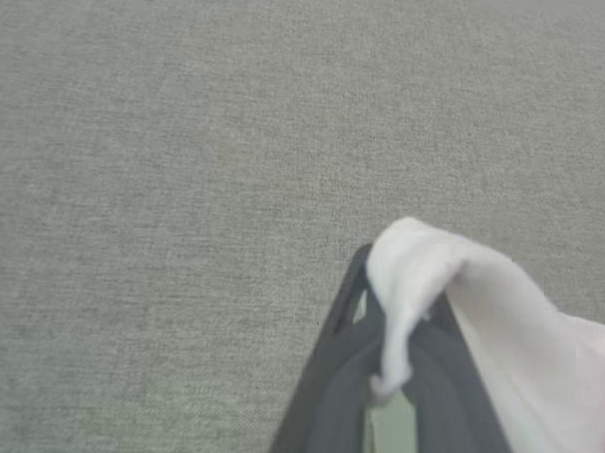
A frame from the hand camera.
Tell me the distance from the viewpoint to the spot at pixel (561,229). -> Roughly 19.8cm.
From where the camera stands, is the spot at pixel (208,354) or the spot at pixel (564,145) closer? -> It's the spot at pixel (208,354).
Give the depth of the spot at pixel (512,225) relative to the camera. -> I'd say 19.8cm.
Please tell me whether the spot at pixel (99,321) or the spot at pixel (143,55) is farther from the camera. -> the spot at pixel (143,55)
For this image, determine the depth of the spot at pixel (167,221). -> It's 19.6cm away.
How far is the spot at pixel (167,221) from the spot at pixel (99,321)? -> Straight line: 4.2cm.
